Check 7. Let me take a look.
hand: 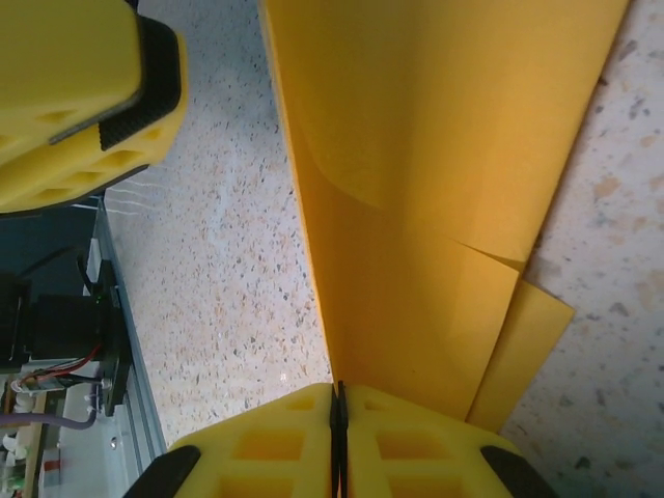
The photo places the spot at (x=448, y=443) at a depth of 0.063m.
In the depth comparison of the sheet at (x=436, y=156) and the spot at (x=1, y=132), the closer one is the spot at (x=1, y=132).
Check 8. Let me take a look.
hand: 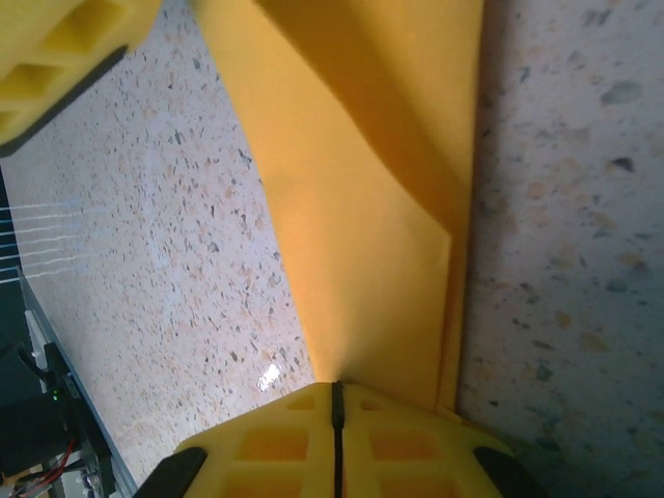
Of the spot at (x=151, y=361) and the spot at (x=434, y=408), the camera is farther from the spot at (x=151, y=361).
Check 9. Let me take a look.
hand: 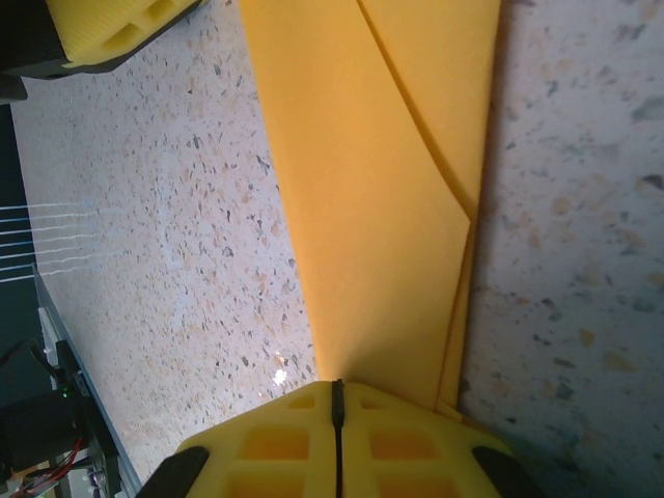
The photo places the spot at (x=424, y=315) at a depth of 0.073m.
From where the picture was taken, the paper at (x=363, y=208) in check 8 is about 0.078m away.
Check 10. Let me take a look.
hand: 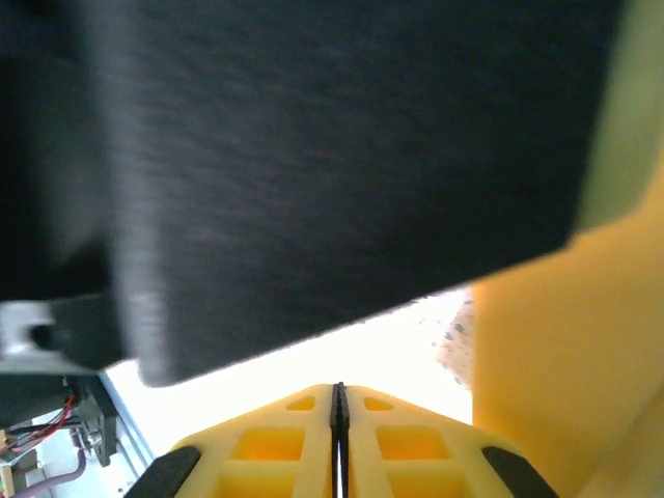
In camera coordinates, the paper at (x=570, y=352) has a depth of 0.080m.
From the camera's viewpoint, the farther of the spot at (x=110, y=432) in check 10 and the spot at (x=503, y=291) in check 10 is the spot at (x=110, y=432) in check 10.
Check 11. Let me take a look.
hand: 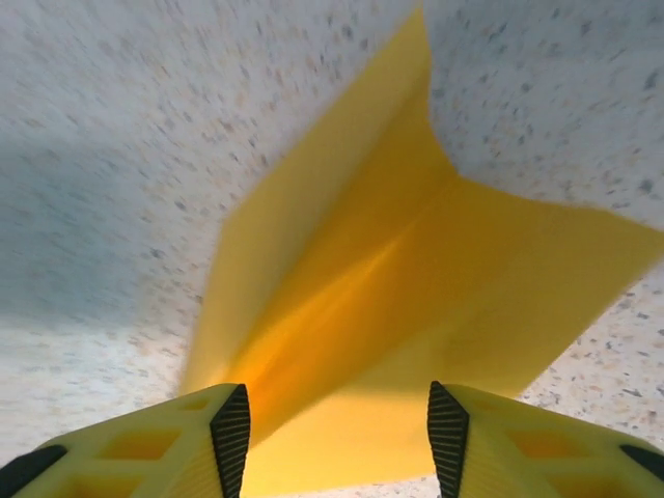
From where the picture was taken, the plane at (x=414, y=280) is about 0.152m away.
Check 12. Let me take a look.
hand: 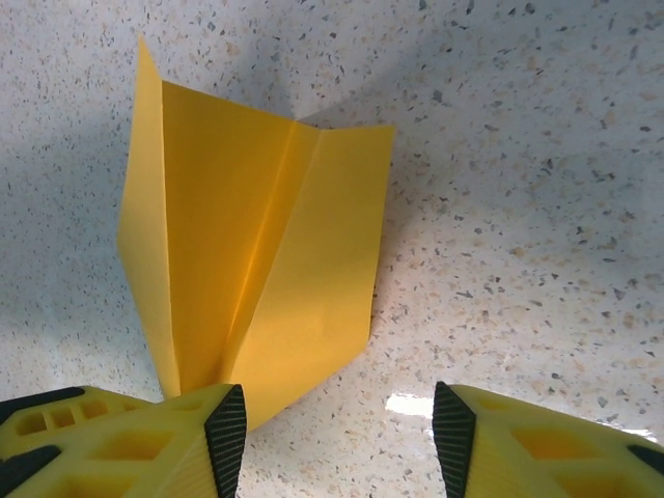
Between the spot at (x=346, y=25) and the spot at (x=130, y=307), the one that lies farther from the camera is the spot at (x=130, y=307).
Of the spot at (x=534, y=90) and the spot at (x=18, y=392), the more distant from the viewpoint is the spot at (x=18, y=392).
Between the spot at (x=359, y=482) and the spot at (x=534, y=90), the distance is 0.167m.
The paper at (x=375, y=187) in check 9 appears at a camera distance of 0.076m.
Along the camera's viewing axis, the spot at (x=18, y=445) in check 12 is 0.154m out.
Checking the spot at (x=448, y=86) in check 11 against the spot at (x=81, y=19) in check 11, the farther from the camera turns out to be the spot at (x=81, y=19) in check 11.
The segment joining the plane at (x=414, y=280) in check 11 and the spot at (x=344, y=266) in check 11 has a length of 0.027m.
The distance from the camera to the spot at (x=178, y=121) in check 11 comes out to 0.172m.
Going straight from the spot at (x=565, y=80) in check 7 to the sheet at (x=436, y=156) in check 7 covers 0.028m.
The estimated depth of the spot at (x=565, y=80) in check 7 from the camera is 0.073m.
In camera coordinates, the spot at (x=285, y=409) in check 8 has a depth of 0.075m.
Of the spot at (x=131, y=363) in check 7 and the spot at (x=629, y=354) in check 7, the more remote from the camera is the spot at (x=131, y=363) in check 7.
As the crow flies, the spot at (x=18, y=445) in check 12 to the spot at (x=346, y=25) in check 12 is 0.202m.
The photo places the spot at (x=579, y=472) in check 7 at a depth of 0.065m.
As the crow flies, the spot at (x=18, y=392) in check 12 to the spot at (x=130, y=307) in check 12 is 0.194m.
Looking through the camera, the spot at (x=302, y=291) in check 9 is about 0.099m away.
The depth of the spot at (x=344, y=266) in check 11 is 0.158m.
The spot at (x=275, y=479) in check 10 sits 0.056m from the camera.
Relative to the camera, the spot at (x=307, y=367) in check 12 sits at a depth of 0.160m.
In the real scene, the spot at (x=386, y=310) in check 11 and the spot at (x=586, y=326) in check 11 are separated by 0.069m, point to point.
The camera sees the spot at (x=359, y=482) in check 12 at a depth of 0.176m.
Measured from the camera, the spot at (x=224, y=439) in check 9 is 0.064m away.
